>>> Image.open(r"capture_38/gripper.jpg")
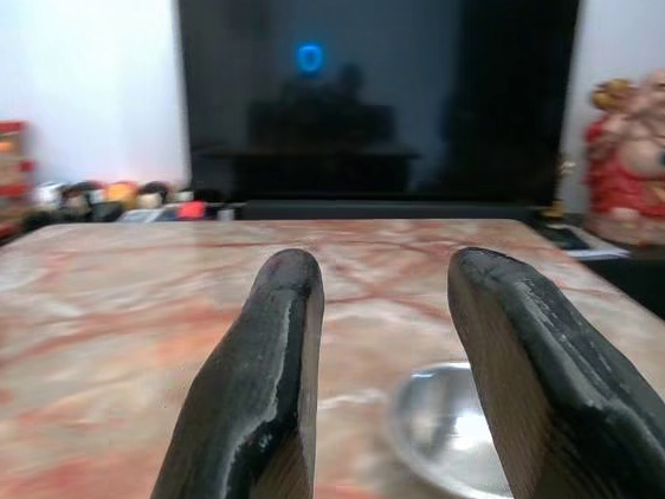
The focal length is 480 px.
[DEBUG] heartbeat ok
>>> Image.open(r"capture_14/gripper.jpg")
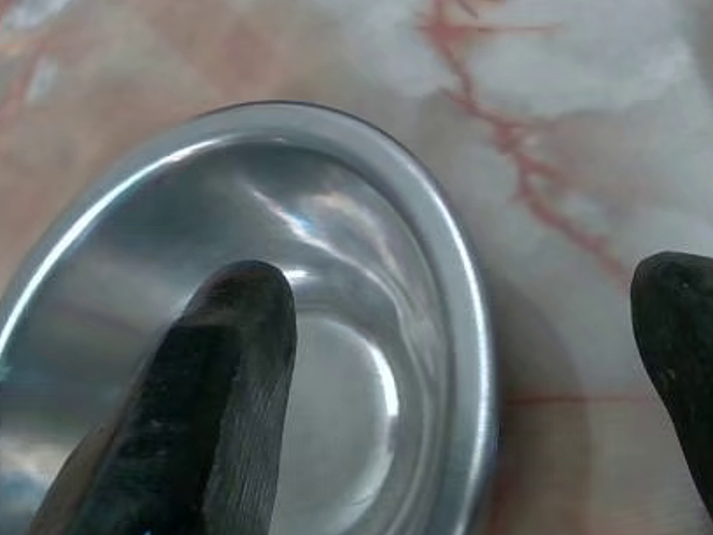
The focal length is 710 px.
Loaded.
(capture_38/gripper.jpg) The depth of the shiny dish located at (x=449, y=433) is 33.6 cm.
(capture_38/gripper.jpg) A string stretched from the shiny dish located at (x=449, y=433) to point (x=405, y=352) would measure 12.2 cm.
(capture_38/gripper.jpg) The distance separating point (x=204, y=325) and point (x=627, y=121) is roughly 124.8 cm.
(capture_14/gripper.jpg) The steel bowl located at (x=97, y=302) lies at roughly 17.2 cm from the camera.
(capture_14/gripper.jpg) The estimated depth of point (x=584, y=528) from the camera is 13.1 cm.
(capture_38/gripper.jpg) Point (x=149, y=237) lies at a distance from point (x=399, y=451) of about 69.7 cm.
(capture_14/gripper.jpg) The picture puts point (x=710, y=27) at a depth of 15.9 cm.
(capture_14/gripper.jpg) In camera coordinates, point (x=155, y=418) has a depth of 6.6 cm.
